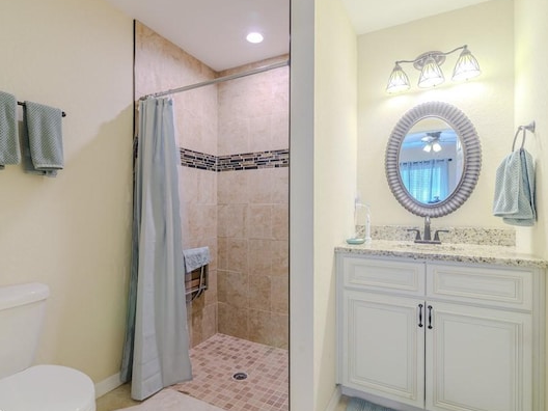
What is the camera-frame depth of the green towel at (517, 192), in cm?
157.9
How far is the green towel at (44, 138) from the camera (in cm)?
154.9
